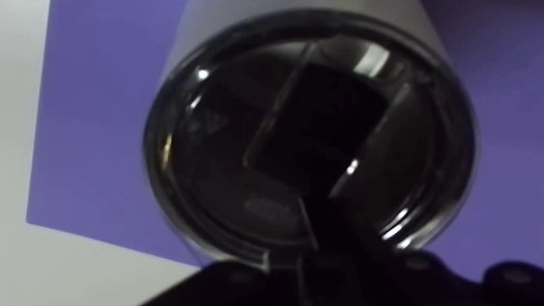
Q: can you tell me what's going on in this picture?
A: a dark gripper is reaching over a light-coloured tumbler with a shiny, see-through lid, with a flat coloured sheet and a pale surface behind it.
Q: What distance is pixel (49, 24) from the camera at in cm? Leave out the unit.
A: 24.7
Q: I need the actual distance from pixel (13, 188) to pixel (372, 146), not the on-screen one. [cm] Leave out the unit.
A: 20.4
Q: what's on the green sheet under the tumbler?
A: the sheet under the tumbler is actually purple, not green.
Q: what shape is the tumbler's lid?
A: the lid is round.
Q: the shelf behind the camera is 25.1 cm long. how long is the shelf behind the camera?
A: 25.1 cm
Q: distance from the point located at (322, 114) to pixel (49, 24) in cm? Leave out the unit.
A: 14.1
